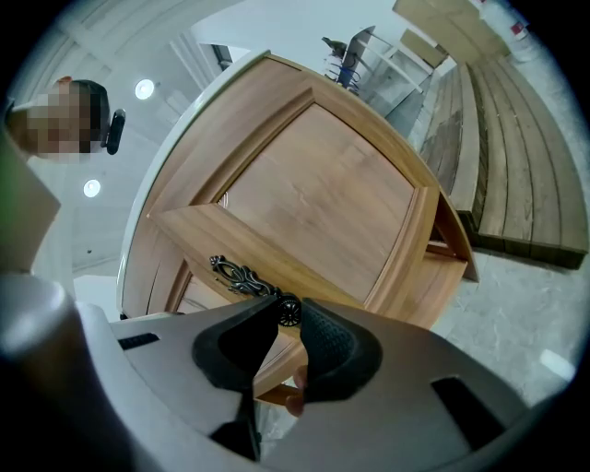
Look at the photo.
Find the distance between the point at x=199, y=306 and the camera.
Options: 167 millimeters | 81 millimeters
167 millimeters
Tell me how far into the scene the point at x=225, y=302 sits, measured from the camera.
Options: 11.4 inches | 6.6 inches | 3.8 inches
6.6 inches
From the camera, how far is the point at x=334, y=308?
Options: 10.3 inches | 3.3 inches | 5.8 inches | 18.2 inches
3.3 inches
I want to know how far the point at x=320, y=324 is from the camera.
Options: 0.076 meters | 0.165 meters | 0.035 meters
0.076 meters
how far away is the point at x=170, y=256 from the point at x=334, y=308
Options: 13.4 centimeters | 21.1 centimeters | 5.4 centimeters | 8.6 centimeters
21.1 centimeters
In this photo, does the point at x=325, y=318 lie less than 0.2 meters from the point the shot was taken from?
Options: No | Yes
Yes
